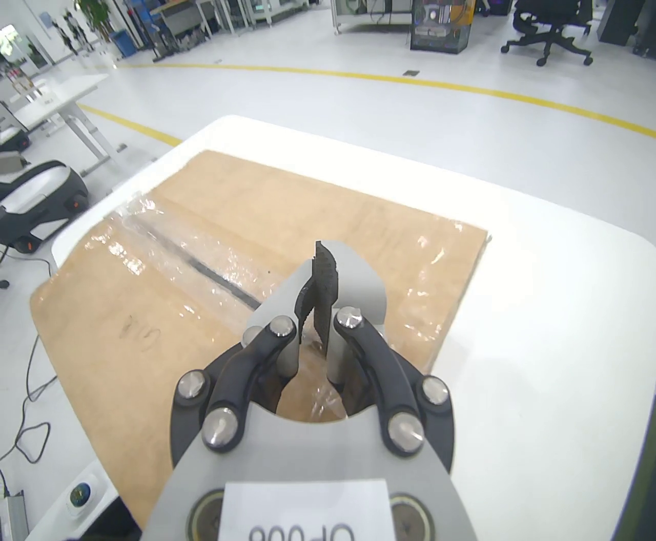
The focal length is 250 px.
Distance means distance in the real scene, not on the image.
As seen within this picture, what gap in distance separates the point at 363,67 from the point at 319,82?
16.95 inches

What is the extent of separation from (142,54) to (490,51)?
555.4cm

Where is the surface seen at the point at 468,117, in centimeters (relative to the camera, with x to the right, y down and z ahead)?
(92.3, -90.7, 148.0)

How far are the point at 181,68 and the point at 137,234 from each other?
4.289 meters

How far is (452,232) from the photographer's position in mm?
161

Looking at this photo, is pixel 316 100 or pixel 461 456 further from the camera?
pixel 316 100

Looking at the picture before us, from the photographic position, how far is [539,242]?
312 millimetres

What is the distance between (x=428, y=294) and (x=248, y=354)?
108 millimetres

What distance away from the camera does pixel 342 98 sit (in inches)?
74.69

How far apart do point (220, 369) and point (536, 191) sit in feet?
4.919

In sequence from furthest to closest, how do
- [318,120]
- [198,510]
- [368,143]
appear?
[318,120] → [368,143] → [198,510]

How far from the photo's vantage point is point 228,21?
338.8 cm

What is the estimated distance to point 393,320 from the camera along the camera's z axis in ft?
0.454

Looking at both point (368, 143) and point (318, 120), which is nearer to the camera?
point (368, 143)

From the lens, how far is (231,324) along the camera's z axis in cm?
15.7

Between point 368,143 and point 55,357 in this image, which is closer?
point 55,357

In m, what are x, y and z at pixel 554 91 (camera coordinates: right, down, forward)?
(1.565, -1.140, 1.475)

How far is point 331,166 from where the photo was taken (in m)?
0.493

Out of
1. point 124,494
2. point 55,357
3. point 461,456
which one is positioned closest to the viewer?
point 124,494

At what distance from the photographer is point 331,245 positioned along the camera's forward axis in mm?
115

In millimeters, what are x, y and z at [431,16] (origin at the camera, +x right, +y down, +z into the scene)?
(939, -2092, 1919)

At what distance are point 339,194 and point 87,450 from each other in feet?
4.345

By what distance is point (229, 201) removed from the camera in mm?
224
